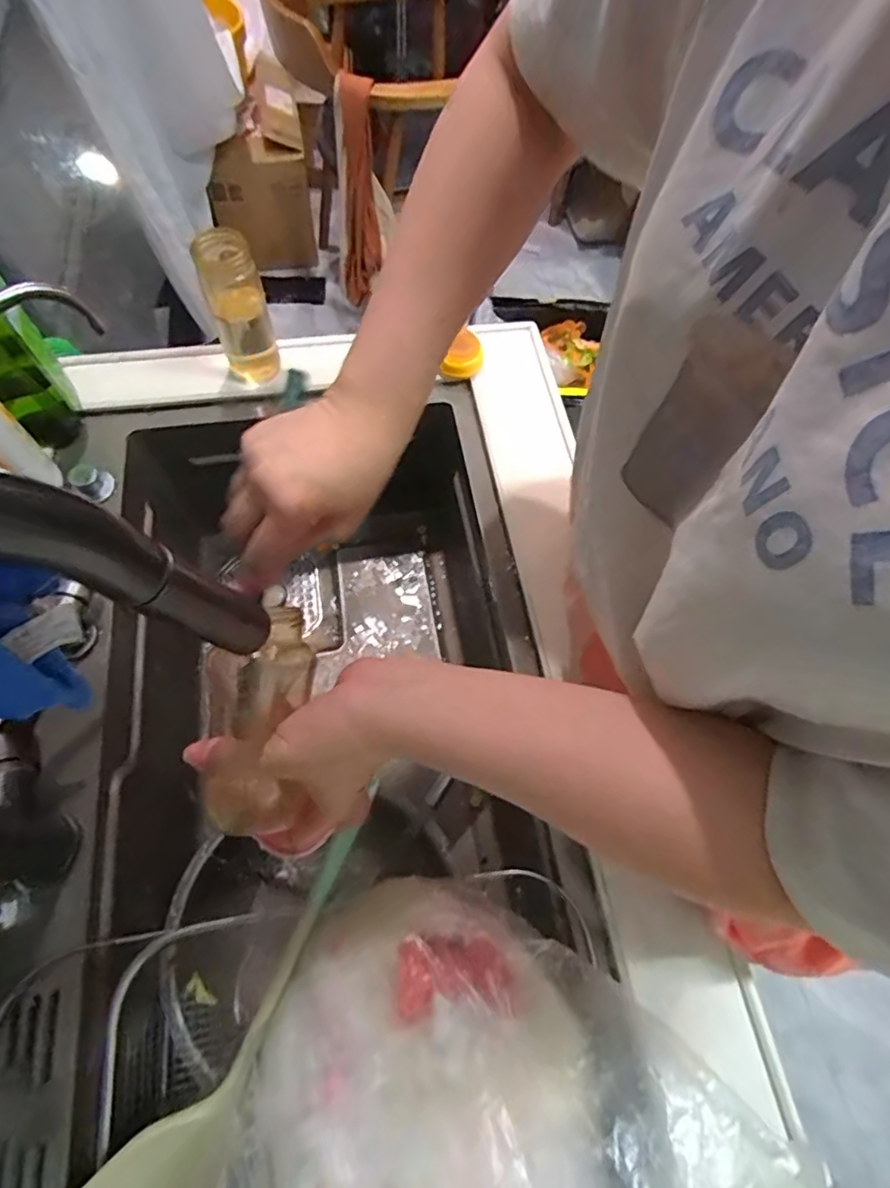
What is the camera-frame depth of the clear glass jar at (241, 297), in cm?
58.3
